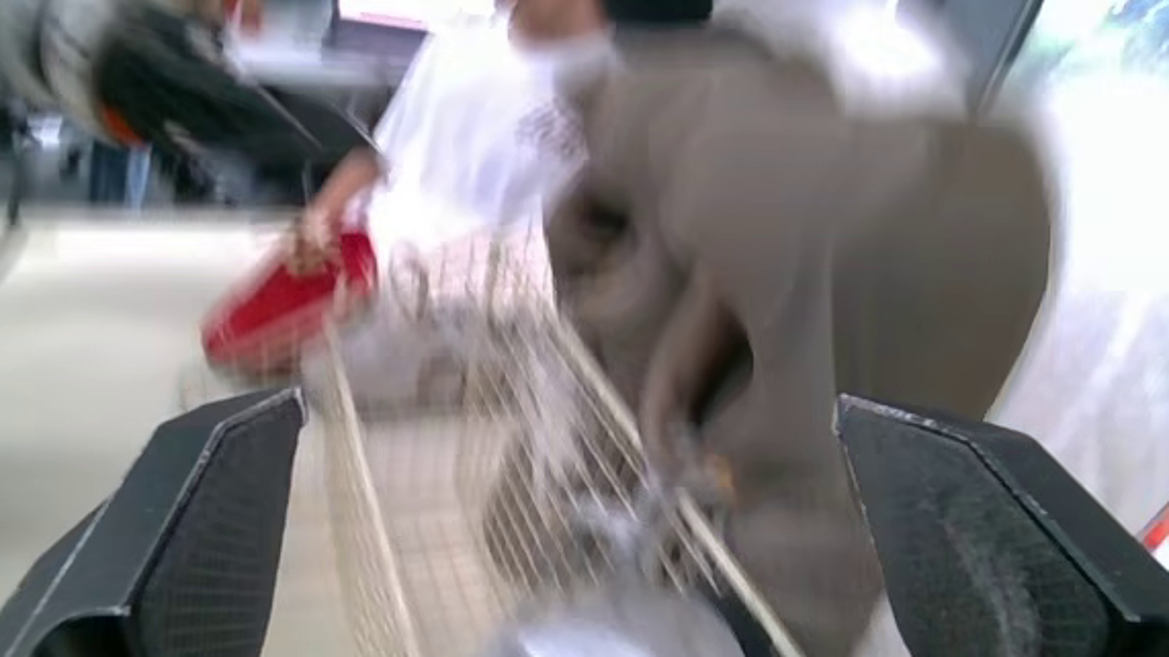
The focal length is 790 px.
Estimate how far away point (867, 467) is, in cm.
9.7
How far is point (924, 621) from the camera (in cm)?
8.3
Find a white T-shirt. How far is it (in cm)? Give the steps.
Location: (480, 138)
Edge pixels: (469, 229), (508, 20)
Apparent size = √((508 - 469)² + (229 - 20)²) = 213 px
Physical size ≈ 23.0 cm
Distance = focal length · physical size / apparent size = 790 · 23.0 / 213 = 85.3 cm
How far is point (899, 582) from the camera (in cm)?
8.8
